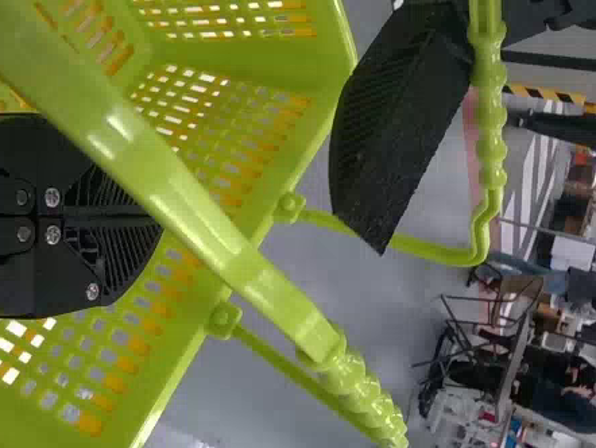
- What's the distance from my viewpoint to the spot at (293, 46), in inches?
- Close to 15.3 inches.
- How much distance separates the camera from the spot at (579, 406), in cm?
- The camera is 467.8 centimetres from the spot at (579, 406).
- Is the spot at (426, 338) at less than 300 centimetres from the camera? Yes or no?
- No.
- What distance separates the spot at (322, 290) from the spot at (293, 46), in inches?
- The distance is about 90.4 inches.
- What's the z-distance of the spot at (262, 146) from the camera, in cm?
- 37.8 centimetres, roughly.
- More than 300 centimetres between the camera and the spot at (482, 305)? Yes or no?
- Yes.
